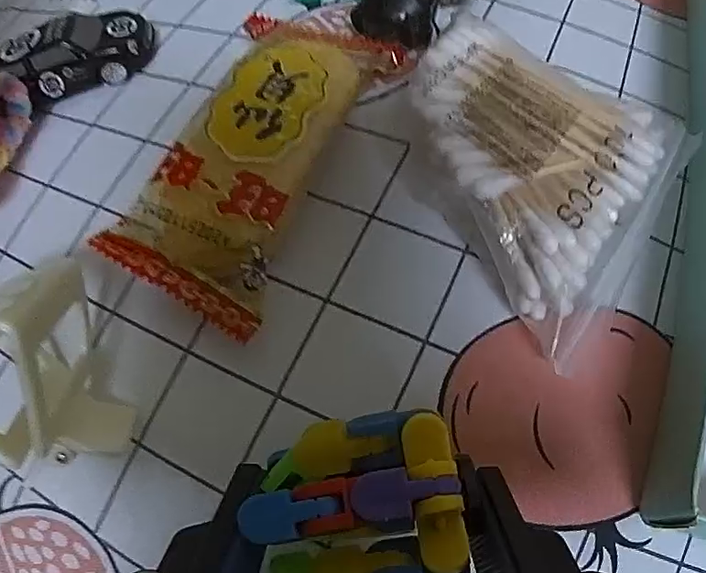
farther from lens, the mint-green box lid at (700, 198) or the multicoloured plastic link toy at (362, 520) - The mint-green box lid
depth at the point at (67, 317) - 15.9 centimeters
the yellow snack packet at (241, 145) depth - 14.8 centimeters
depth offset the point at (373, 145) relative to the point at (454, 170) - 4.0 centimeters
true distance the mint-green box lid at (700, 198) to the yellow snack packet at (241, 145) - 13.4 centimeters
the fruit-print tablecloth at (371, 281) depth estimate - 15.6 centimeters
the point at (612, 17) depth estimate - 19.9 centimeters
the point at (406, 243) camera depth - 16.0 centimeters
